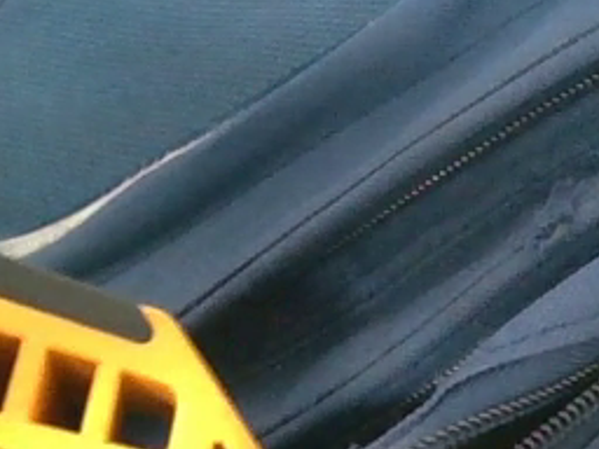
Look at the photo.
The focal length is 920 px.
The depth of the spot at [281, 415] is 174mm.
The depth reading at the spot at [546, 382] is 125mm.
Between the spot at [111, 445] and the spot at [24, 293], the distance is 24mm.
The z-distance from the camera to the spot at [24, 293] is 131mm.
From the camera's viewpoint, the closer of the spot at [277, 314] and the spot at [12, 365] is the spot at [12, 365].
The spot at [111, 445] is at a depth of 131mm.
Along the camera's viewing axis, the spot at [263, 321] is 178mm out.
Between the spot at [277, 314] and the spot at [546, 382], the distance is 66mm.
